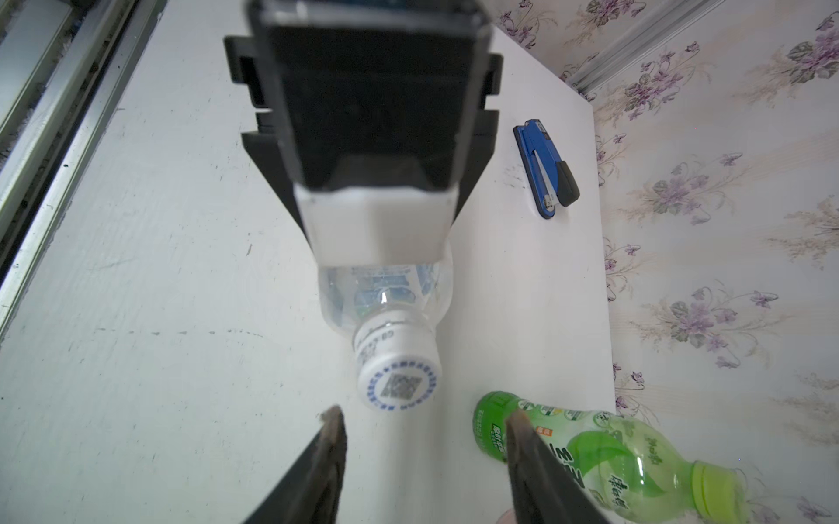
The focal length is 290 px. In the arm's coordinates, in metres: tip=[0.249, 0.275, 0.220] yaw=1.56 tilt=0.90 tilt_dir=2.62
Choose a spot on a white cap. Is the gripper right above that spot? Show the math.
White cap: pixel (400, 383)
Spot straight below the gripper: (302, 379)
Error right in the picture ≈ -0.007 m (measured parallel to the ground, though from here the point appears right of the landing spot)
Error up in the picture ≈ 0.012 m
Picture right, in the arm's axes = (cos(yaw), sin(yaw)) = (cos(1.56), sin(1.56)) = (0.011, 1.000)
Picture up, in the arm's axes = (-sin(yaw), cos(yaw)) = (-1.000, 0.011)
Move = error right × picture right + error up × picture up = -0.007 × (0.011, 1.000) + 0.012 × (-1.000, 0.011) = (-0.012, -0.007) m
Goal = tip + move = (0.249, 0.275) + (-0.012, -0.007) = (0.237, 0.268) m
Distance to move = √((-0.012)² + (-0.007)²) = 0.014 m
Lined up (within 0.02 m)? 0.014 < 0.02, so yes
